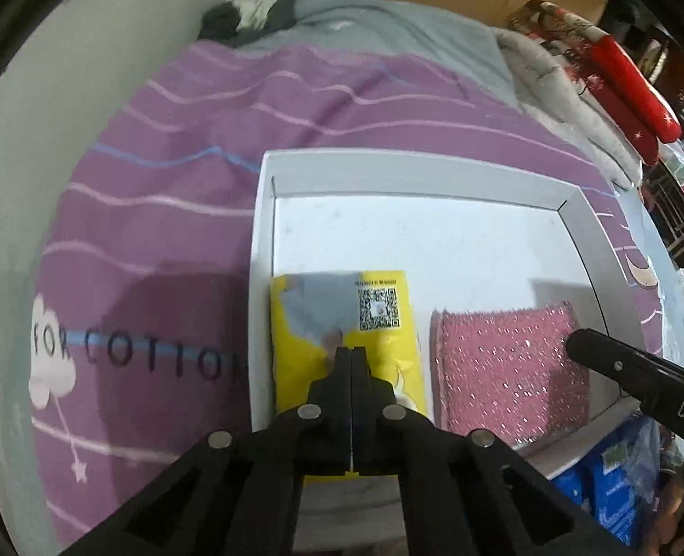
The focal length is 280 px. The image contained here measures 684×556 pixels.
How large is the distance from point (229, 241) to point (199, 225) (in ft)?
0.061

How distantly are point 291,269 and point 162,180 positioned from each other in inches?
3.60

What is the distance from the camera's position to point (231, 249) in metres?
0.126

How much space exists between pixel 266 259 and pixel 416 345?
79 millimetres

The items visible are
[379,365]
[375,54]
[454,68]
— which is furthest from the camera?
[454,68]

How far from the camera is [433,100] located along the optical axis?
0.709 ft

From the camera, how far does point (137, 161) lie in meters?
0.134

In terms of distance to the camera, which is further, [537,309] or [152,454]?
[537,309]

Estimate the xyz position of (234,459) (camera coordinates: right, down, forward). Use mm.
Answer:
(-29, 48, 60)

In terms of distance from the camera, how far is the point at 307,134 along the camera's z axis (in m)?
0.175

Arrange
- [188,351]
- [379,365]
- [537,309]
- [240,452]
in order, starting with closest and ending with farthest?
[240,452]
[188,351]
[379,365]
[537,309]

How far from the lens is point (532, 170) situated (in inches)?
8.17

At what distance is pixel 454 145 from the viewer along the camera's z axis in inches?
7.58

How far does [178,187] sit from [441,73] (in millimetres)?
310

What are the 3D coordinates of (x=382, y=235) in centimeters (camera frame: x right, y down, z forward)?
(2.4, -2.5, 16.4)

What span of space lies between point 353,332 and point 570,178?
0.972 feet

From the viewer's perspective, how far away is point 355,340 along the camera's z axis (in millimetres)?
119

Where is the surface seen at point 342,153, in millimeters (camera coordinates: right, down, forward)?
(0, -73, 155)

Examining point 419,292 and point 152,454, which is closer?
point 152,454

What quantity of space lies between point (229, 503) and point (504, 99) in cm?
68.8

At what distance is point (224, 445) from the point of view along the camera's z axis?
6.2 centimetres

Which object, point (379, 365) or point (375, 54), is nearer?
point (379, 365)

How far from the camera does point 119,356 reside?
78 millimetres
